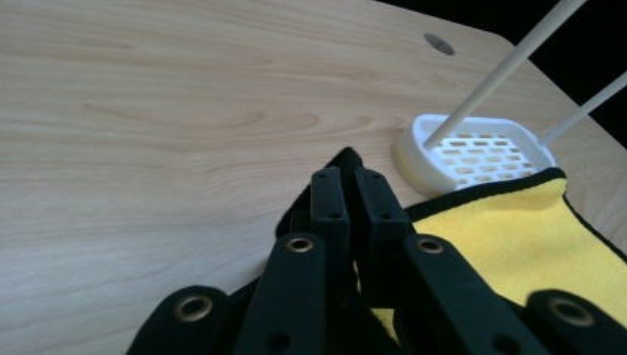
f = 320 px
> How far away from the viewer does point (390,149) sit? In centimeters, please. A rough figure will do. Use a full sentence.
The distance between the lens and point (390,149) is 25 cm.
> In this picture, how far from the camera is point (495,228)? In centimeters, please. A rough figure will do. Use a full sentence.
From where the picture was taken, point (495,228) is about 24 cm away.
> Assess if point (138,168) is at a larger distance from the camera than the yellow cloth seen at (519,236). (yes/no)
No.
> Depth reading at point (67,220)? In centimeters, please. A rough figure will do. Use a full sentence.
In this image, the depth of point (67,220) is roughly 13 cm.
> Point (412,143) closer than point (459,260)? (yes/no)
No.
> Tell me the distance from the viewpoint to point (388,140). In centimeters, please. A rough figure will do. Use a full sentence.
Along the camera's viewing axis, point (388,140) is 25 cm out.
